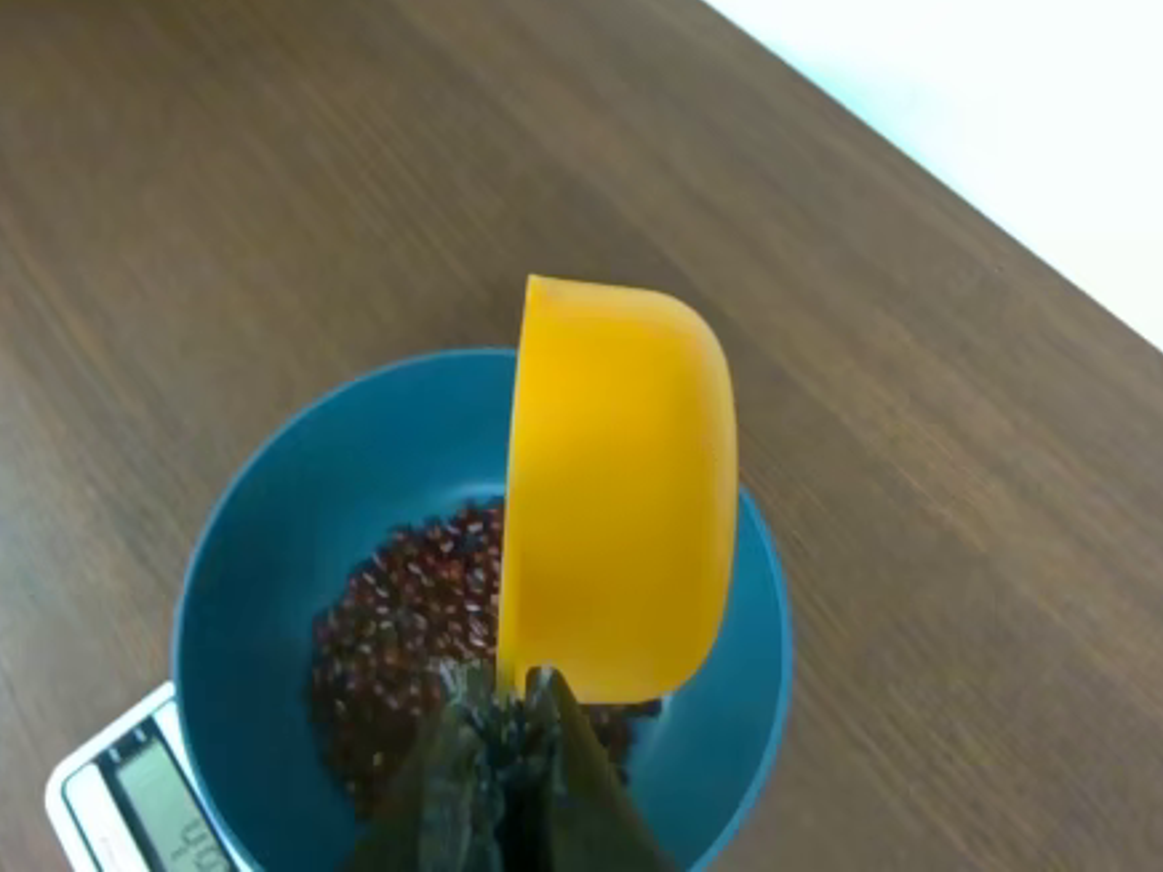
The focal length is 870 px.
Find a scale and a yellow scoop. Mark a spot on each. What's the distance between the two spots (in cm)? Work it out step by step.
Scale: pixel (126, 806), depth ≈ 29.1 cm
Yellow scoop: pixel (622, 441), depth ≈ 10.7 cm
Offset in the image plane ≈ 19.8 cm
Depth offset = 29.1 - 10.7 = 18.4 cm
Straight-line distance = √(offset in the image plane² + depth offset²) = √(19.8² + 18.4²) = 27.0 cm
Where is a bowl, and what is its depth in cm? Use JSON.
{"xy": [374, 462], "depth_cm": 29.6}
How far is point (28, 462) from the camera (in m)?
0.371
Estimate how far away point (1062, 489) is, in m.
0.369
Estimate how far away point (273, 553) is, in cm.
27.7
